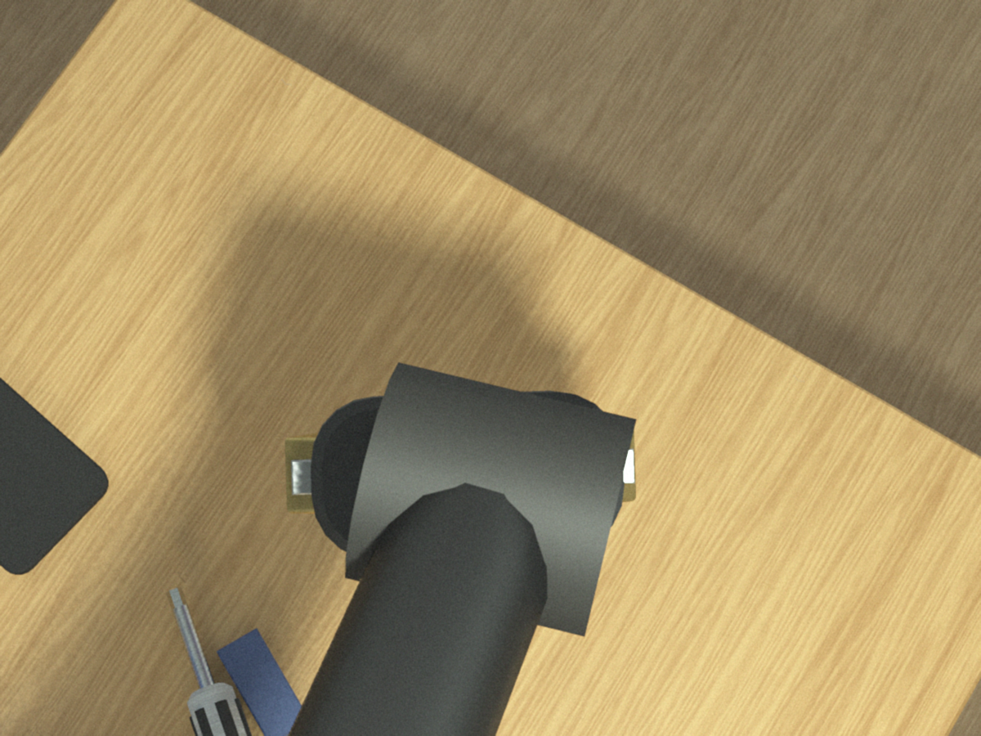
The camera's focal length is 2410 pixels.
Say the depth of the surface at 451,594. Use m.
About 0.6 m.

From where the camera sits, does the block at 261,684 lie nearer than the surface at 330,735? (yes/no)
No.

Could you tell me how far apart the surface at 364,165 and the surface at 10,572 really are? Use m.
About 0.3 m.

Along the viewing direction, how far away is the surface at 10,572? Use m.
About 1.2 m.

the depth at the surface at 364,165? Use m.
About 1.3 m.

